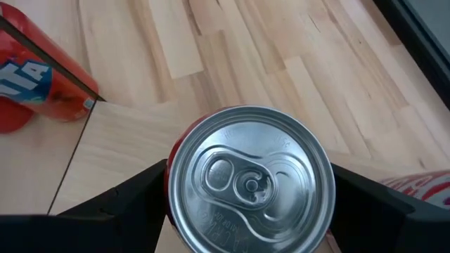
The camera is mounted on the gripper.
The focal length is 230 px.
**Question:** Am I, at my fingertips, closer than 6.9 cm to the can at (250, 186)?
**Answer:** Yes.

